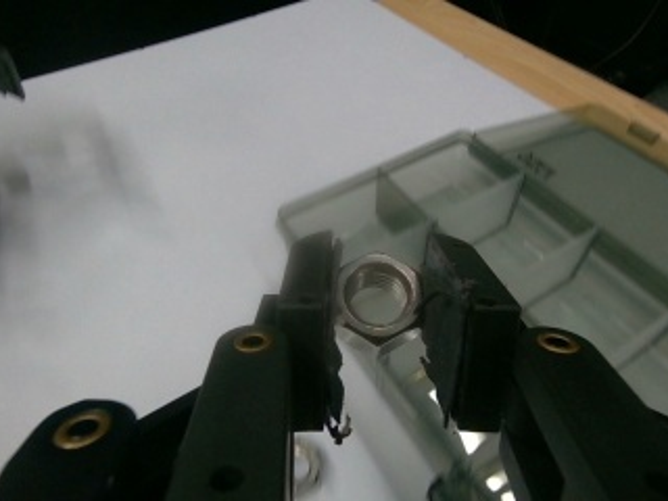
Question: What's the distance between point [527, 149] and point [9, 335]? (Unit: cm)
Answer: Straight line: 33.5 cm.

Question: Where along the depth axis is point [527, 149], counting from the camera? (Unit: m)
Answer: It's 0.309 m away.

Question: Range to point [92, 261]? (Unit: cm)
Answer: It's 27.6 cm away.

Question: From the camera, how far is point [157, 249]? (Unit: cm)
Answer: Approximately 28.0 cm.

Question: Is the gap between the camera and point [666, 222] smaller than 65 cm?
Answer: yes

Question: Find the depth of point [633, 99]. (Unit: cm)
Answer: Somewhere near 39.5 cm.

